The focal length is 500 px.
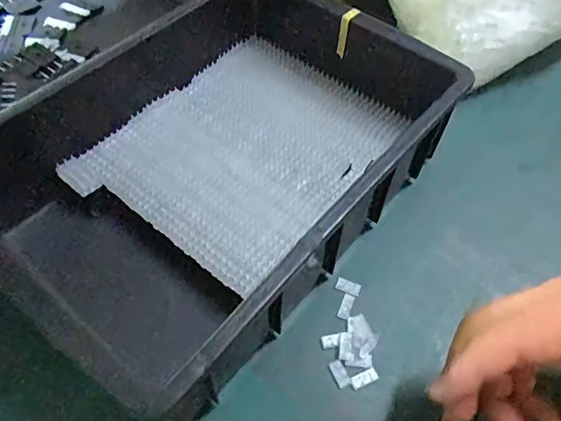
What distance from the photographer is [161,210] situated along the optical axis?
32.9 cm

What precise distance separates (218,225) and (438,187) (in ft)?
0.571

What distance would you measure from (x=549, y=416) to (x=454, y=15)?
1.044 feet

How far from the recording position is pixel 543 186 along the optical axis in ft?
1.300

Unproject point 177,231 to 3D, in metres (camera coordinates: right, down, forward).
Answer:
(-0.066, 0.013, 0.319)

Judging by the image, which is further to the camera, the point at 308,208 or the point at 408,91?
the point at 408,91

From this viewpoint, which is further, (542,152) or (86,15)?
(86,15)

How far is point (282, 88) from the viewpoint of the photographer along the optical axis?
0.396m

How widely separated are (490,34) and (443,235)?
0.178 meters

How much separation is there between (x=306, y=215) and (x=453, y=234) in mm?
114

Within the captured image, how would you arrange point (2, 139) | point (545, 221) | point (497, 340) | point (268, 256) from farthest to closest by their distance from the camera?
point (545, 221) > point (2, 139) > point (268, 256) > point (497, 340)

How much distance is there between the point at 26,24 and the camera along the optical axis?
47.5 cm

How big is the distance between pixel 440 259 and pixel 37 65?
0.372 metres

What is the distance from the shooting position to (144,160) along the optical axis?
1.149 feet

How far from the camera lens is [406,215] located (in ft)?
1.204

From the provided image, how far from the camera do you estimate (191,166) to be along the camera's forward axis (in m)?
0.349

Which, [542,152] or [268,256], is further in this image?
[542,152]

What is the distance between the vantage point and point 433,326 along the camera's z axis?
12.39 inches

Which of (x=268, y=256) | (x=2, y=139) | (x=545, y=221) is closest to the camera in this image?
(x=268, y=256)

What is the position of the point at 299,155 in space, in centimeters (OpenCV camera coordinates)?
(1.3, -3.9, 35.7)

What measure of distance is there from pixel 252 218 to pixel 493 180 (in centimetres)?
19.9

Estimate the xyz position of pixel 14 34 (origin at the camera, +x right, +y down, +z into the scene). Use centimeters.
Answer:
(-24.6, -16.3, 46.4)

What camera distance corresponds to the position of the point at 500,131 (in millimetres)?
420
